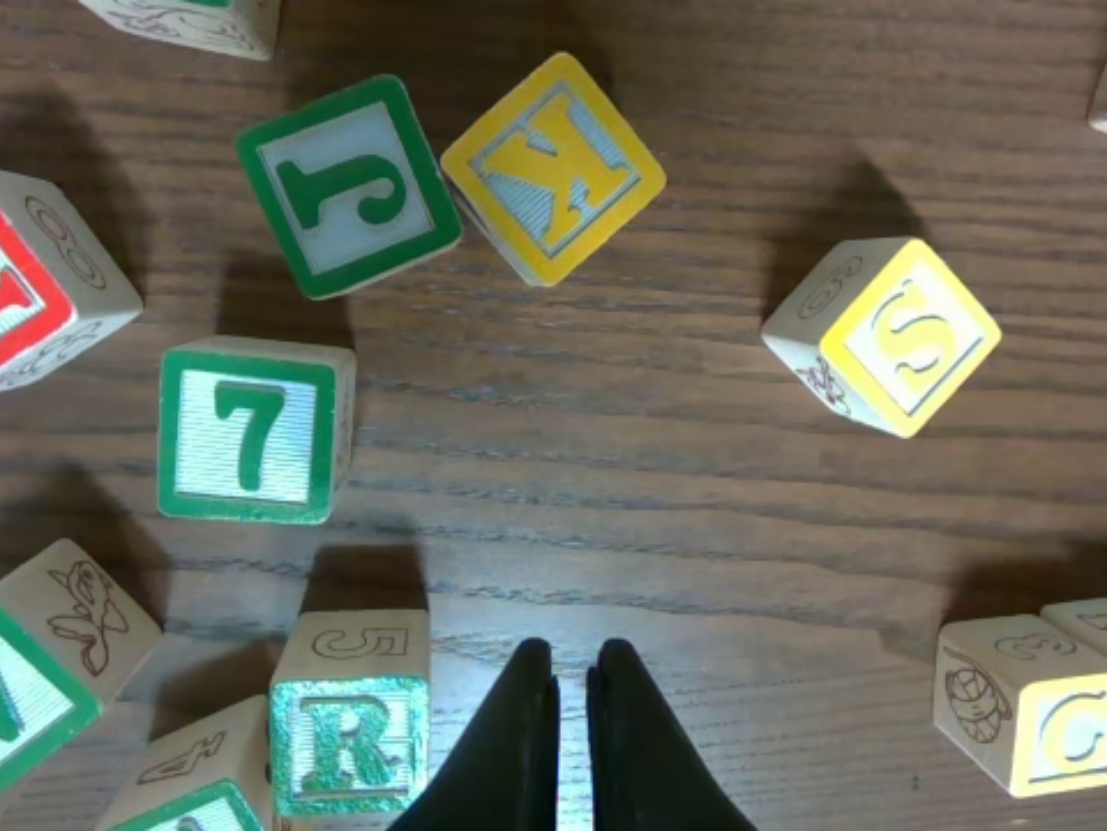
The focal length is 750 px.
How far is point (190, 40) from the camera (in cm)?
14.0
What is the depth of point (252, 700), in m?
0.170
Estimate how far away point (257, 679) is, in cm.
17.2
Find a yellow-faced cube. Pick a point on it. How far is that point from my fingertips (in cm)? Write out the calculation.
Where the fingertips would meet: pixel (558, 682), depth ≈ 9.5 cm
Yellow-faced cube: pixel (879, 331), depth ≈ 14.8 cm
Forward = object depth − fingertip depth = 14.8 − 9.5 = 5.3 cm
Right of the fingertips ≈ 6.3 cm
Down from the fingertips ≈ -5.1 cm
Straight-line distance = √(forward² + right² + down²) = √(5.3² + 6.3² + (-5.1)²) = 9.7 cm
